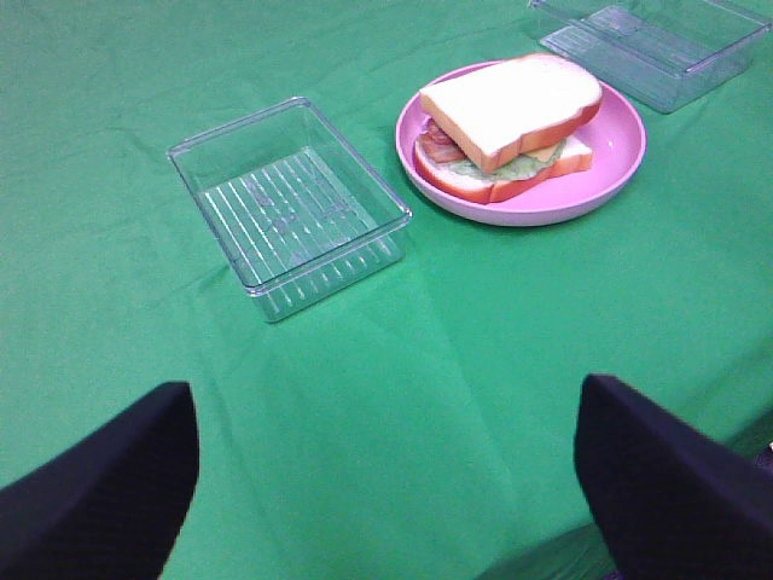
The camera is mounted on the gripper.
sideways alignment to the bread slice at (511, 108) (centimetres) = right by 11.1
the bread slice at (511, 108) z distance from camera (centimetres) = 49.3
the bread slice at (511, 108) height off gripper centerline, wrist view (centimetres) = up by 1.7
